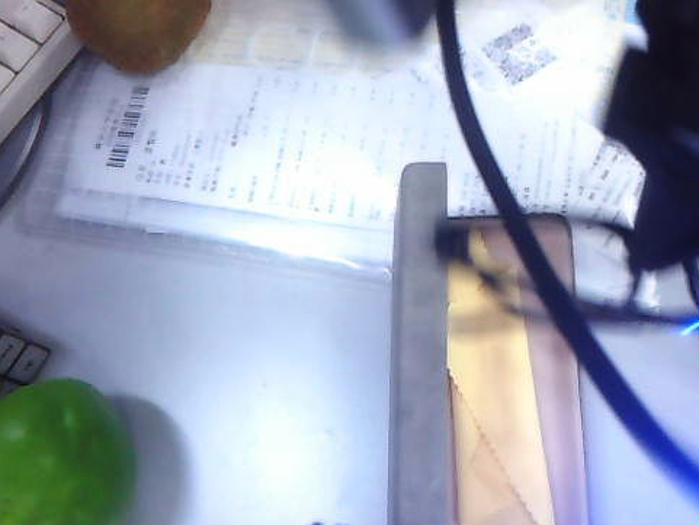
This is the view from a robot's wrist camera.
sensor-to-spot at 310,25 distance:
35.9cm
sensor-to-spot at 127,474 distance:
26.6cm
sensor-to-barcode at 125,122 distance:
35.9cm
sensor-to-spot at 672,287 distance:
28.9cm
